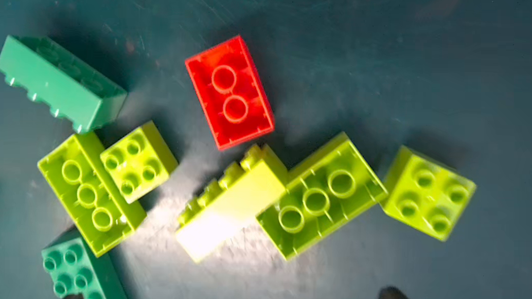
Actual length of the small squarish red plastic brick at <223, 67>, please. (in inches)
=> 1.9 inches, roughly.
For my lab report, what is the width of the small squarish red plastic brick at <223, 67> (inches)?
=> I'd estimate 1.3 inches.
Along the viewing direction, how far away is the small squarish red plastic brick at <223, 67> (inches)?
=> 7.0 inches from the camera.
